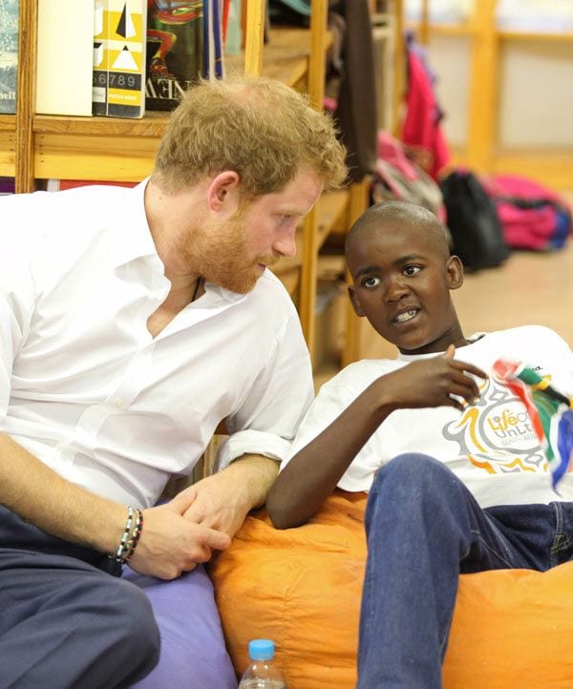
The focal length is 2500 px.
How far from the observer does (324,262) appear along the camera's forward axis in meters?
9.01

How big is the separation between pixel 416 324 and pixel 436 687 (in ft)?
3.76

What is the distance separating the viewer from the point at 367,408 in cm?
388

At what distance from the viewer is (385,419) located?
4.15 meters

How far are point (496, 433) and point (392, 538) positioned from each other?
725 mm

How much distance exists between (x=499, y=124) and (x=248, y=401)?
12261 mm

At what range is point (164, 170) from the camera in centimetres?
425

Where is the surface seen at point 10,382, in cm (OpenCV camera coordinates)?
(-45, 6, 403)

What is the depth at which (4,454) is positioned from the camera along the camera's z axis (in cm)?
382

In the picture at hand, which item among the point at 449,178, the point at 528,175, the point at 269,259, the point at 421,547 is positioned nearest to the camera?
the point at 421,547

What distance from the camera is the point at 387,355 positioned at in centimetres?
931

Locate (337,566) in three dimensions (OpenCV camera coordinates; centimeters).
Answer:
(8, 36, 402)

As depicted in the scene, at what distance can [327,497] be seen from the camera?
436 cm

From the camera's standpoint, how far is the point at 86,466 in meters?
4.19

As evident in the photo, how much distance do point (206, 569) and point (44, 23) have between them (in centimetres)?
113

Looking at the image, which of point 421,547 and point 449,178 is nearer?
point 421,547

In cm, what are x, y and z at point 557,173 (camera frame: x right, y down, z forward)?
(181, -114, 1669)

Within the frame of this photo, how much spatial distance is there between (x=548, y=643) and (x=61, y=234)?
3.46ft

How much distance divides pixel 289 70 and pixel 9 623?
2748 millimetres

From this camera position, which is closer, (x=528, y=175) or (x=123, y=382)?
(x=123, y=382)

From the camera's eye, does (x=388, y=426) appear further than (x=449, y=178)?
No

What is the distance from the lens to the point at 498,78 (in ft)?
53.9

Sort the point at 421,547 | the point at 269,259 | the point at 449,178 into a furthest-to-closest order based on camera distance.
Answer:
1. the point at 449,178
2. the point at 269,259
3. the point at 421,547
